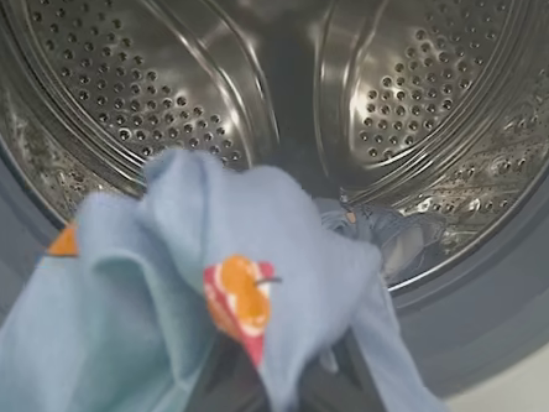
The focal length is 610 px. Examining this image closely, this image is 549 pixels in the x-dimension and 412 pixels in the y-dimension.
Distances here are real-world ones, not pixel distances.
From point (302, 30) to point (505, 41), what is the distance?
0.183 m

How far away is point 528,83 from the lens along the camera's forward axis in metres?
0.515

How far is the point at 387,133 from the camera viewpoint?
575 millimetres

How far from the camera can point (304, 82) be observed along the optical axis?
1.780 ft

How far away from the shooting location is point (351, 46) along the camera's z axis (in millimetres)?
532

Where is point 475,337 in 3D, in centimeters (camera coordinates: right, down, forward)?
(9.5, 6.2, 28.5)

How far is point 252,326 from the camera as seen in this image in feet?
0.267

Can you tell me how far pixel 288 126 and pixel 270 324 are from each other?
490 millimetres

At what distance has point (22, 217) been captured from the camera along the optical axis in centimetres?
28.7

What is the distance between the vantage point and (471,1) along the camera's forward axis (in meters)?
0.519

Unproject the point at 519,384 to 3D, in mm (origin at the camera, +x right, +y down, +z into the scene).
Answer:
(122, 89, 299)

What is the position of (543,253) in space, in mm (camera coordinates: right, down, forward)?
(129, 23, 286)

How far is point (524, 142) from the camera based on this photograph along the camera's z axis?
49.7 cm

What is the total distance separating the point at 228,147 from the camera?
568 millimetres
